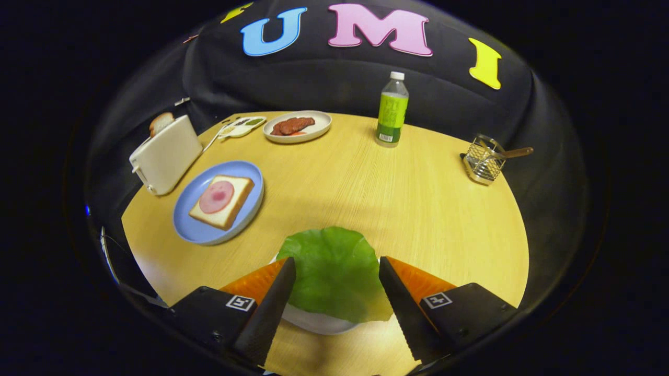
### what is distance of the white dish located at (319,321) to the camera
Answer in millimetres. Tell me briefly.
139 millimetres, roughly.

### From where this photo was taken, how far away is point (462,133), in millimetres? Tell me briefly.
Depth: 536 millimetres.

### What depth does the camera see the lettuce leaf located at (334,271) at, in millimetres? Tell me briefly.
146 millimetres.

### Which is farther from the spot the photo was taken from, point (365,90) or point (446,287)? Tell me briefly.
Point (365,90), I'd say.

